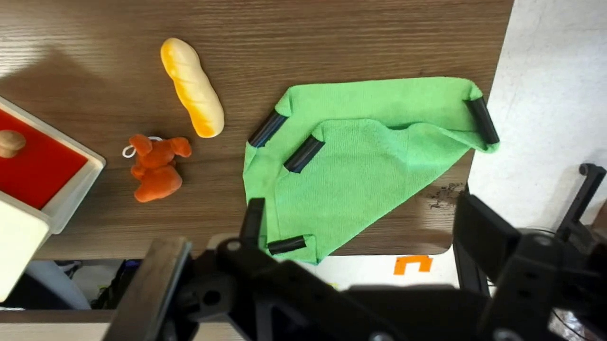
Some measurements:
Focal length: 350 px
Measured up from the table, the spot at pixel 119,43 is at zero centimetres.
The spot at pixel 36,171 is six centimetres above the table.
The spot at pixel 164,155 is two centimetres above the table.
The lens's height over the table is thirty-three centimetres.
